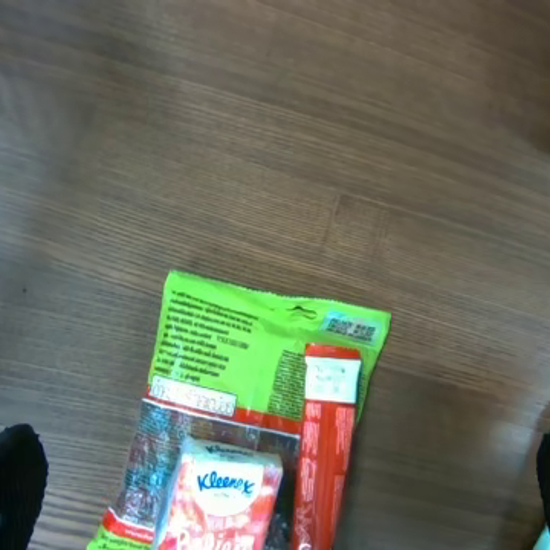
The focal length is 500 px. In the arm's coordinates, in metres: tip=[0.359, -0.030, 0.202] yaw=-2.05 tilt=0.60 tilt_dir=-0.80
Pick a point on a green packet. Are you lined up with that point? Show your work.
Green packet: pixel (237, 330)
Going straight down, the gripper lands at: (220, 371)
Gap right in the picture: about 0.009 m
Gap up in the picture: about 0.023 m
Picture right, in the arm's axes = (cos(yaw), sin(yaw)) = (cos(-2.05), sin(-2.05)) = (-0.461, -0.887)
Picture up, in the arm's axes = (-sin(yaw), cos(yaw)) = (0.887, -0.461)
Move = gap right * picture right + gap up * picture up = 0.009 * (-0.461, -0.887) + 0.023 * (0.887, -0.461) = (0.016, -0.019) m
New position = tip + move = (0.359, -0.030) + (0.016, -0.019) = (0.375, -0.049) m
Length of the move = sqrt(0.016^2 + (-0.019)^2) = 0.025 m
Lined up (within 0.02 m)? 0.025 >= 0.02, so no
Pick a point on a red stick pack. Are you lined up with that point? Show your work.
Red stick pack: pixel (326, 428)
Going straight down, the gripper lands at: (220, 371)
Gap right in the picture: about 0.059 m
Gap up in the picture: about -0.031 m
Picture right, in the arm's axes = (cos(yaw), sin(yaw)) = (cos(-2.05), sin(-2.05)) = (-0.461, -0.887)
Picture up, in the arm's axes = (-sin(yaw), cos(yaw)) = (0.887, -0.461)
Move = gap right * picture right + gap up * picture up = 0.059 * (-0.461, -0.887) + (-0.031) * (0.887, -0.461) = (-0.055, -0.038) m
New position = tip + move = (0.359, -0.030) + (-0.055, -0.038) = (0.304, -0.068) m
Length of the move = sqrt((-0.055)^2 + (-0.038)^2) = 0.067 m
Lined up (within 0.02 m)? 0.067 >= 0.02, so no
